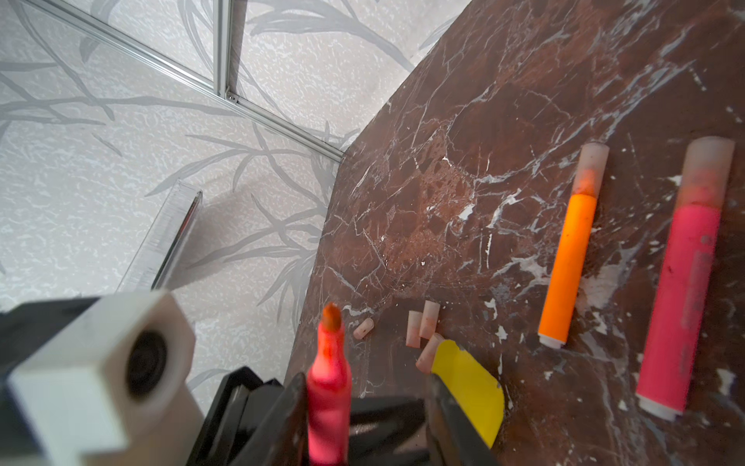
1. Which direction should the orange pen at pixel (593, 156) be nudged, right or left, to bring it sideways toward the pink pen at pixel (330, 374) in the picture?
left
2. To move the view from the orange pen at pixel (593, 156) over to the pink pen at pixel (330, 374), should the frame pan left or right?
left
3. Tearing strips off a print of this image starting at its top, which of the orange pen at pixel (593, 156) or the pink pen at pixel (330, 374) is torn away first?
the orange pen
